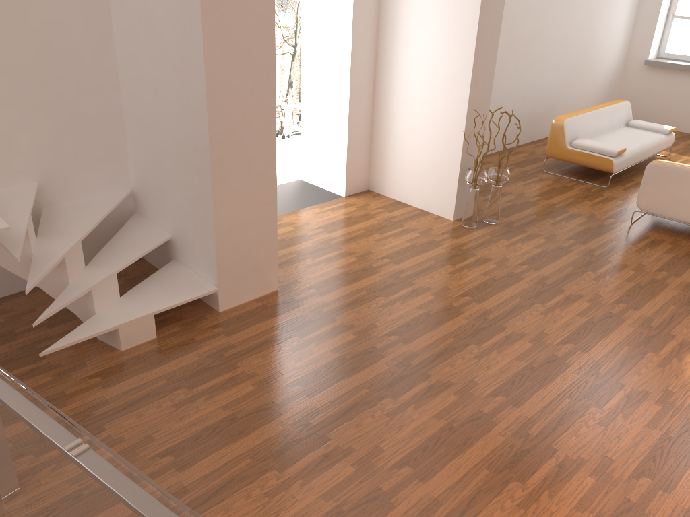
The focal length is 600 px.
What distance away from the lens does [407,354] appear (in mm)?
3683

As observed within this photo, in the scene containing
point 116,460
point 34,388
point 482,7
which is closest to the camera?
point 116,460

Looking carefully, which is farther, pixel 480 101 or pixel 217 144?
pixel 480 101

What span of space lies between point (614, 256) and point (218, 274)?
3359 millimetres

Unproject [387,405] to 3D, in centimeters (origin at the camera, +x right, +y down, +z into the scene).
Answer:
(23, 80, 324)

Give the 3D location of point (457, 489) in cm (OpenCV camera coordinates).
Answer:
(52, 106, 274)

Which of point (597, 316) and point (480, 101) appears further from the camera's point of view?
point (480, 101)

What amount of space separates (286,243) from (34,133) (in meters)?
2.05

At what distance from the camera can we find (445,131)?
17.9 ft

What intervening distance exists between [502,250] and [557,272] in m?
0.52

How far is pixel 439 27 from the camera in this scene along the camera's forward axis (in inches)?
205

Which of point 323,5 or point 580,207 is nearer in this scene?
point 323,5

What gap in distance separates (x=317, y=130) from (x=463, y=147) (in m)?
1.62

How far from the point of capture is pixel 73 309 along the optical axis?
3626 millimetres

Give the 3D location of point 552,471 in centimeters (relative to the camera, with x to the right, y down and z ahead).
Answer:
(99, 102, 286)

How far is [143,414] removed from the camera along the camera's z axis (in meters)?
3.11

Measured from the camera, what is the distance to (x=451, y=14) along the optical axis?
5073mm

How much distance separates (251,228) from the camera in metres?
3.98

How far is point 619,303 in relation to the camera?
172 inches

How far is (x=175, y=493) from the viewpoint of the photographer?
2654 millimetres

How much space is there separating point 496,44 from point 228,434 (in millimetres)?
4005

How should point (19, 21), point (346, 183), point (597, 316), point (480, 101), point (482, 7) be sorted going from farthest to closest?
point (346, 183) → point (480, 101) → point (482, 7) → point (597, 316) → point (19, 21)

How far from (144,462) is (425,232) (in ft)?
10.9
